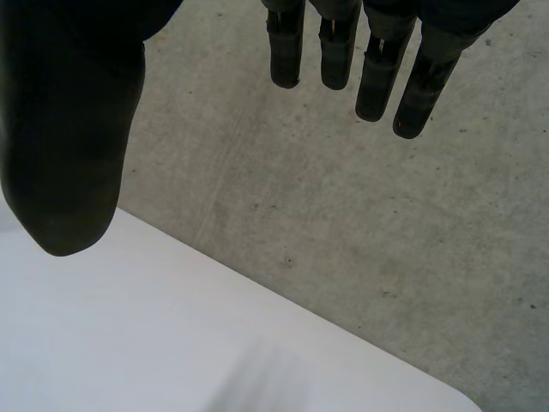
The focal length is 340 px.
For this photo, is the spot at pixel column 172, row 153 or the spot at pixel column 401, row 293 closer to the camera?
a. the spot at pixel column 172, row 153
b. the spot at pixel column 401, row 293

b.

Which is the more distant of the spot at pixel column 431, row 222 and the spot at pixel column 144, row 171?
a. the spot at pixel column 144, row 171
b. the spot at pixel column 431, row 222

a.

Judge whether the spot at pixel column 117, row 253 lies more than 1200 millimetres away from the camera.
a. Yes
b. No

b.

Tell me if the spot at pixel column 248, row 178 is beyond 400 millimetres from the camera.
a. Yes
b. No

a.

I want to know how far the spot at pixel column 266, row 108 is from the camera.
a. 697 millimetres
b. 388 millimetres

a.

The spot at pixel column 144, row 171 is how far from the spot at pixel column 117, row 253?
a. 229 millimetres
b. 54 millimetres
c. 26 millimetres
d. 111 millimetres

a.

need distance the spot at pixel column 172, row 153 to the spot at pixel column 431, row 222
a. 1616 millimetres
b. 2741 millimetres
c. 953 millimetres
d. 562 millimetres

d.

